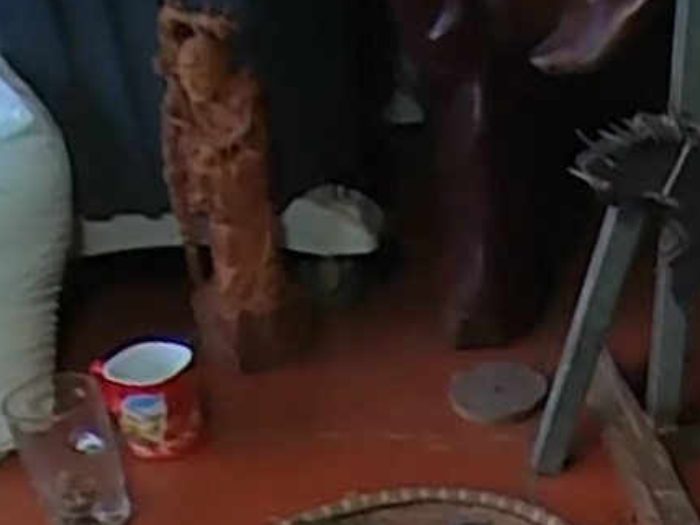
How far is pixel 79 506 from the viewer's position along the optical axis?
96.7 cm

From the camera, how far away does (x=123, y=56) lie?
1.242 meters

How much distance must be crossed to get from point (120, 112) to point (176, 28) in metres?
0.183

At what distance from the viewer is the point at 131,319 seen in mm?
1358

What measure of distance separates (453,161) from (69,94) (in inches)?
17.47

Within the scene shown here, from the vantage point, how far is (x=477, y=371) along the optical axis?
1.110m

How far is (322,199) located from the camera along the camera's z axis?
124.3 cm

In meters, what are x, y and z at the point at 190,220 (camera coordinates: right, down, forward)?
(-0.156, -0.040, 1.184)

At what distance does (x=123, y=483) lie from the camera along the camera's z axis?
100.8 cm

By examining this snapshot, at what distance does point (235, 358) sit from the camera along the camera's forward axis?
3.988ft

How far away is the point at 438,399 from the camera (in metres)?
1.075

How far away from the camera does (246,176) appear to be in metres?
1.147

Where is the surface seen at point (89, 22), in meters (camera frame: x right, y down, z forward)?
(-0.259, -0.246, 1.227)

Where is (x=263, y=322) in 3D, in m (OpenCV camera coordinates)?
(-0.086, 0.067, 1.195)
